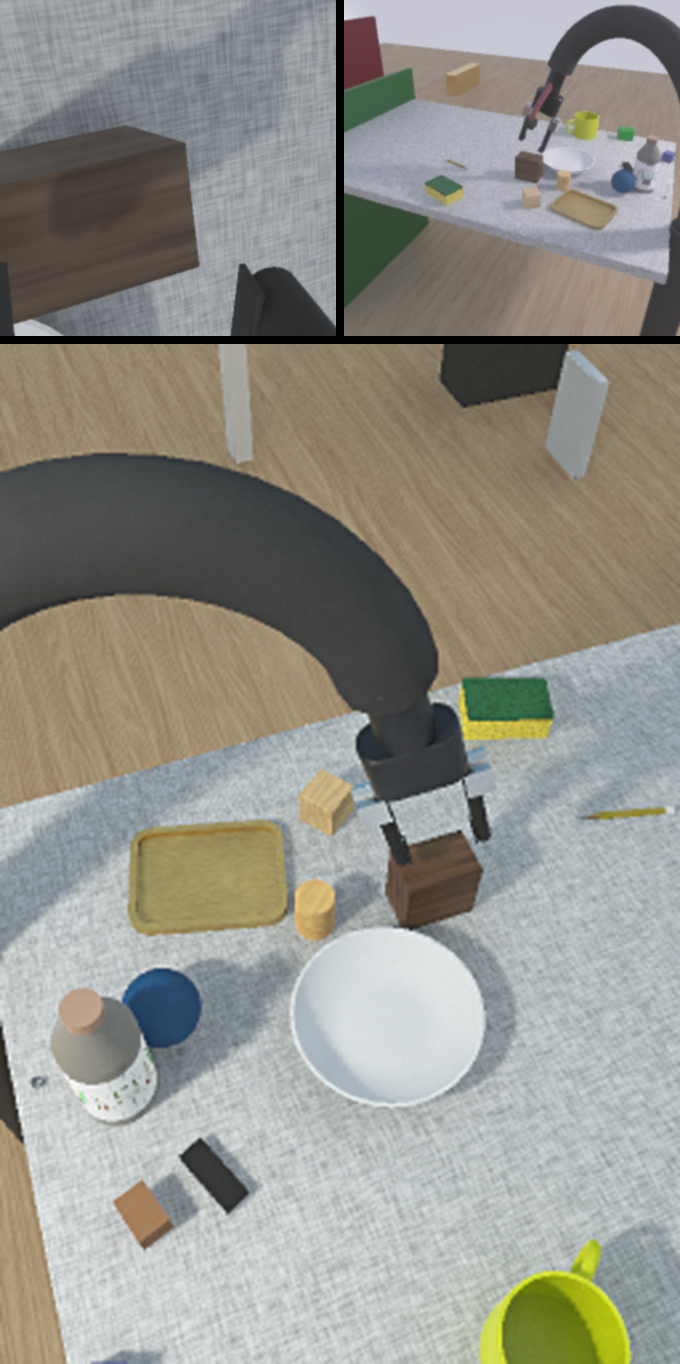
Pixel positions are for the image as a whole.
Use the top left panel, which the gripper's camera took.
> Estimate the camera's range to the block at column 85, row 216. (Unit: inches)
roughly 4.6 inches
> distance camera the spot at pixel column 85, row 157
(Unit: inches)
roughly 4.9 inches
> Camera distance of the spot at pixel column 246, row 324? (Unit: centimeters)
roughly 8.4 centimeters
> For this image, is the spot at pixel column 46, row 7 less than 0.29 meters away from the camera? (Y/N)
Y
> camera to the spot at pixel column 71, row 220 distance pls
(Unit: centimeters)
roughly 11.5 centimeters
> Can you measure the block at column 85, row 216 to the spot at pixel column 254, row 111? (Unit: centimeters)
roughly 13.3 centimeters
